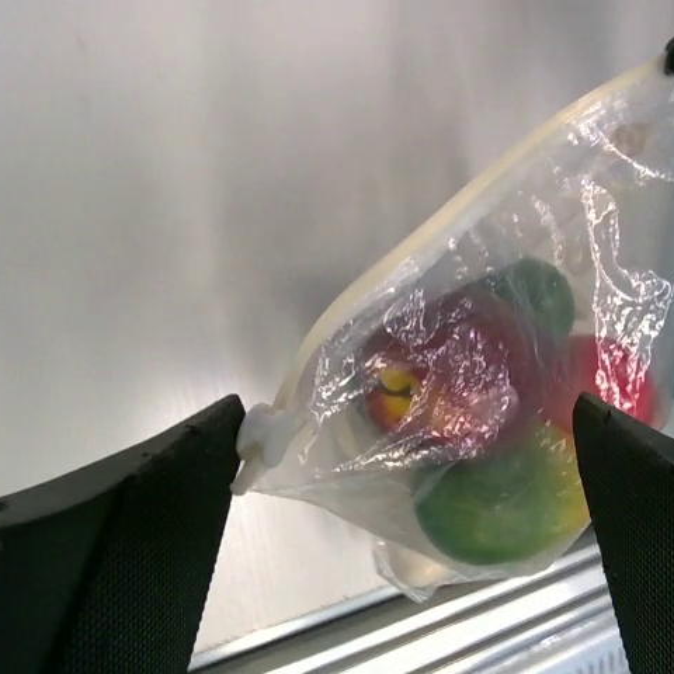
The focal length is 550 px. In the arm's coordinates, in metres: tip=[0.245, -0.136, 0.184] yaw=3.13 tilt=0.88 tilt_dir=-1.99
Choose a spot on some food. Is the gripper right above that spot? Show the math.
Food: pixel (492, 511)
Spot straight below the gripper: (277, 347)
Error right in the picture: about 0.072 m
Error up in the picture: about -0.068 m
Picture right, in the arm's axes = (cos(yaw), sin(yaw)) = (cos(3.13), sin(3.13)) = (-1.000, 0.012)
Picture up, in the arm's axes = (-sin(yaw), cos(yaw)) = (-0.012, -1.000)
Move = error right * picture right + error up * picture up = 0.072 * (-1.000, 0.012) + (-0.068) * (-0.012, -1.000) = (-0.071, 0.069) m
Target = tip + move = (0.245, -0.136) + (-0.071, 0.069) = (0.174, -0.067) m
Distance to move = sqrt((-0.071)^2 + 0.069^2) = 0.099 m
Lined up (within 0.02 m)? 0.099 >= 0.02, so no
